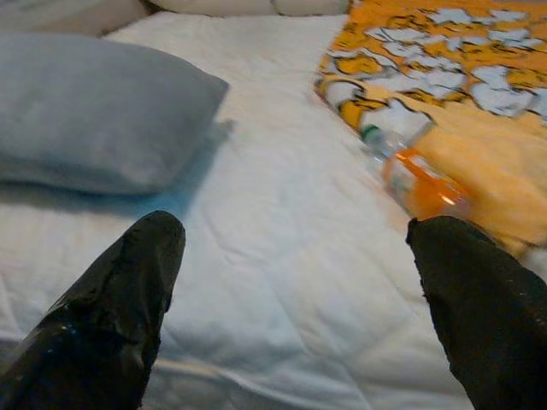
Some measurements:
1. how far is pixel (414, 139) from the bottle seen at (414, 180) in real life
Roughly 83 mm.
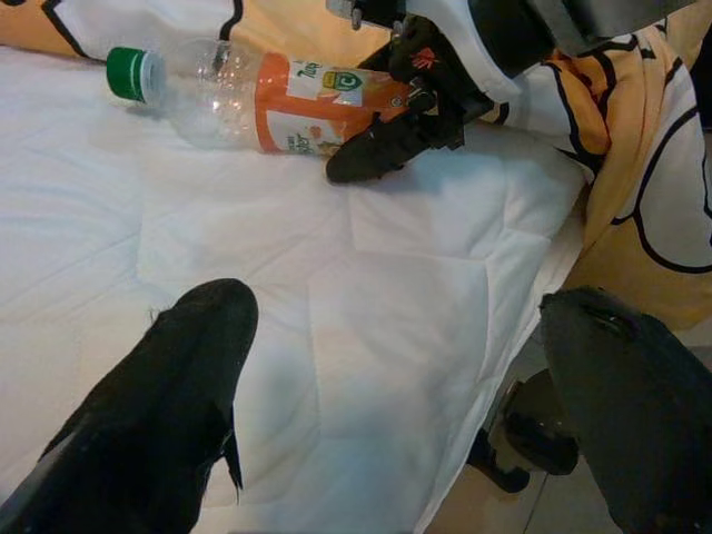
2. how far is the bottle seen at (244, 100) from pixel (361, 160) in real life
Roughly 81 mm.
